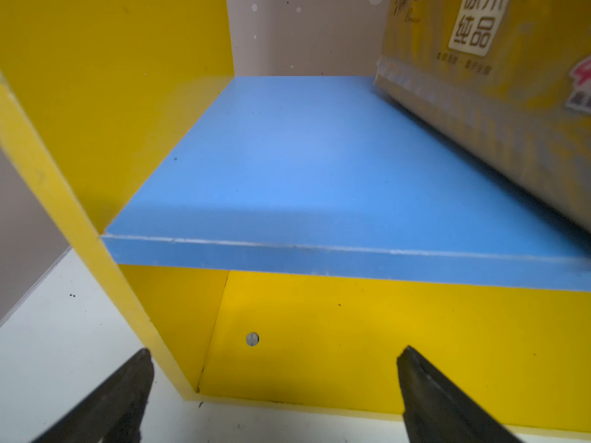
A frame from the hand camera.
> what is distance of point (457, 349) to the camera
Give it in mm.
~189 millimeters
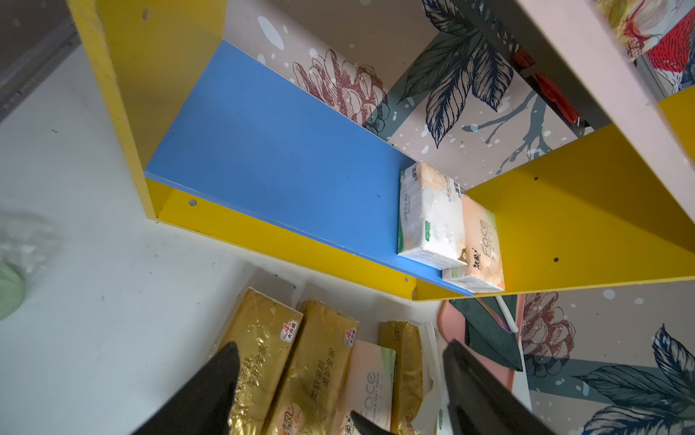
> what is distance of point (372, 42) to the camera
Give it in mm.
~506 millimeters
